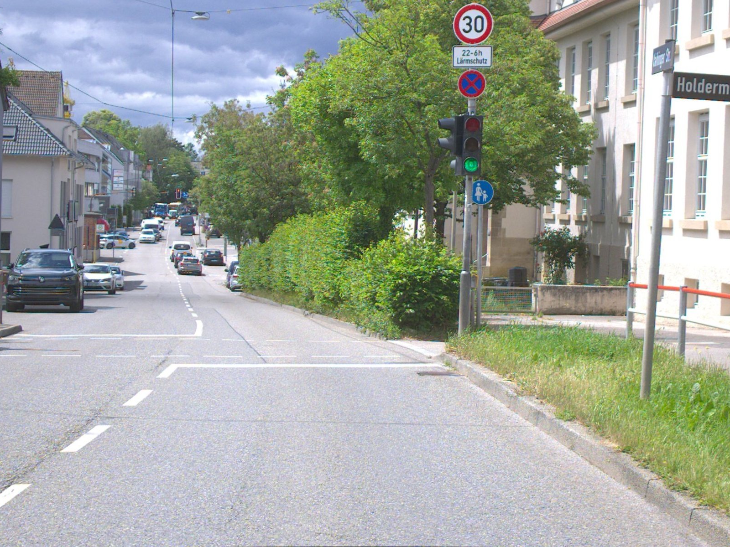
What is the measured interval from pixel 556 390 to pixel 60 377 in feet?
20.3

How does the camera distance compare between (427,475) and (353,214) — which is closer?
(427,475)

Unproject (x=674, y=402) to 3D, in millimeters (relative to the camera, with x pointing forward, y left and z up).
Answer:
(11643, -2300, -953)

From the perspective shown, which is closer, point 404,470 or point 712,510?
point 712,510

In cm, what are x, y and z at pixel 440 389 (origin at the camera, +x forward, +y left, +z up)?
(1662, -80, -122)

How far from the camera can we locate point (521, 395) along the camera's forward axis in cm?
1451

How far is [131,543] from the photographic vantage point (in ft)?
26.1

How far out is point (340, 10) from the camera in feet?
89.1

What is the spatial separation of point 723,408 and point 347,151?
2322cm

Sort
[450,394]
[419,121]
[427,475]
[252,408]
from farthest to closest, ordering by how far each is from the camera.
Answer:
[419,121] > [450,394] > [252,408] > [427,475]

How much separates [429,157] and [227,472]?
1815 centimetres

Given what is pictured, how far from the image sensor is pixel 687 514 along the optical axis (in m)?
8.53

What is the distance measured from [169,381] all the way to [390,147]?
36.7ft

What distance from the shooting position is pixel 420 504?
30.6 ft

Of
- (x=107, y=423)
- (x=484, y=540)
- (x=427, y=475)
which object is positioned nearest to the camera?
(x=484, y=540)

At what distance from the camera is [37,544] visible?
7890 mm

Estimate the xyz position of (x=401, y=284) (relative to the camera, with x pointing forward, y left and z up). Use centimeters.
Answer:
(2594, -60, -19)

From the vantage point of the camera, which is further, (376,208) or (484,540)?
(376,208)

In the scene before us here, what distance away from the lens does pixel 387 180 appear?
106 ft

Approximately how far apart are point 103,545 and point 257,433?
4.70 meters

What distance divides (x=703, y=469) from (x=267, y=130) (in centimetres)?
5728

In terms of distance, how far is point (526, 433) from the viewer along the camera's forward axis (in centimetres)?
1289

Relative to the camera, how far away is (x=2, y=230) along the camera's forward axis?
233ft
